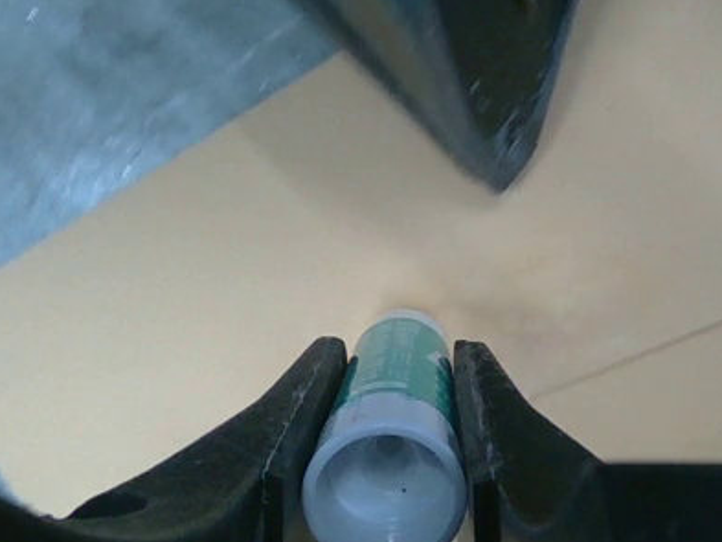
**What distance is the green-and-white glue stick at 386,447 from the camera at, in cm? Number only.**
10.8

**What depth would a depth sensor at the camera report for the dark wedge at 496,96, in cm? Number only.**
13.1

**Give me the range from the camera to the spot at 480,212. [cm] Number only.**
16.4

